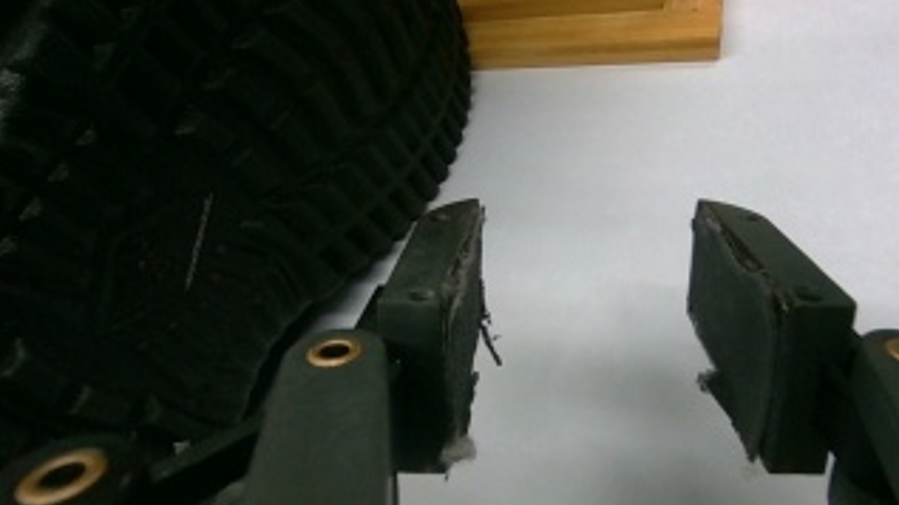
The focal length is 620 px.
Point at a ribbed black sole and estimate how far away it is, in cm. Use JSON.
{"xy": [197, 148], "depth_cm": 12.6}
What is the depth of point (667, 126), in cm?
19.6
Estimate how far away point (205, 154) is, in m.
0.128
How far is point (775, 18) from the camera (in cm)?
22.2
